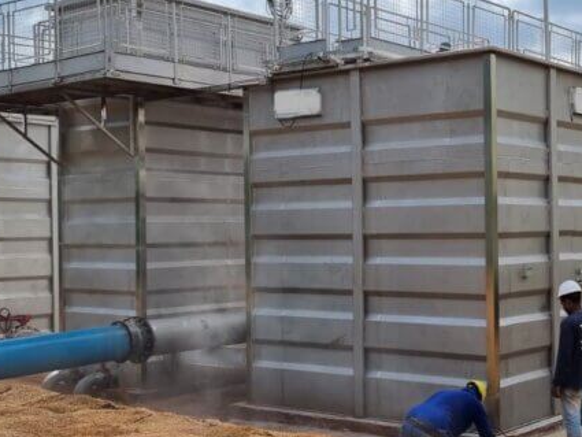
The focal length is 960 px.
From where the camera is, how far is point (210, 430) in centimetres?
768

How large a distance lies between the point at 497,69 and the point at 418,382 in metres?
3.06

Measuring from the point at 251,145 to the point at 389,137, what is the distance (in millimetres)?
1869

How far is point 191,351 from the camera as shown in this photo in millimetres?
11904

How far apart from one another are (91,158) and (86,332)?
2.74 metres

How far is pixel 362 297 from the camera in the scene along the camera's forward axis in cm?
952

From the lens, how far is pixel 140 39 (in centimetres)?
1172

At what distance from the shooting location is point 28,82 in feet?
38.8

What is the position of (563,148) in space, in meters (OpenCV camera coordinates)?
(2.80, -0.73, 9.60)

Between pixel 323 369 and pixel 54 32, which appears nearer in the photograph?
pixel 323 369

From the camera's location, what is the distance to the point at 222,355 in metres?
12.3

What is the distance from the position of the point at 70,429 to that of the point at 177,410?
3.53m

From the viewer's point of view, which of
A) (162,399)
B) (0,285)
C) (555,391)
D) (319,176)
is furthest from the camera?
(0,285)

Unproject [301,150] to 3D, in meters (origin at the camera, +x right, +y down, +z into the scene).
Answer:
(0.13, -0.72, 10.13)

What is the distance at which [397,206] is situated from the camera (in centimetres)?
927

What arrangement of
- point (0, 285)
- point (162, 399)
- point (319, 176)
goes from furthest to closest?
point (0, 285) > point (162, 399) > point (319, 176)

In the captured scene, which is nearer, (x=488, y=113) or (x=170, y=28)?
(x=488, y=113)

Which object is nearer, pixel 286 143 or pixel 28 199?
pixel 286 143

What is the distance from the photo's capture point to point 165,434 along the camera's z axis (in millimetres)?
7508

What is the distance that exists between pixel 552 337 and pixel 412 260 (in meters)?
1.60

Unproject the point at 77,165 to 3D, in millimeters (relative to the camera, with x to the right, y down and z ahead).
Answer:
(-2717, -686, 12998)

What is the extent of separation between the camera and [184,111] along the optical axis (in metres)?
12.5

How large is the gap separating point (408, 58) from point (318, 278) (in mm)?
2480
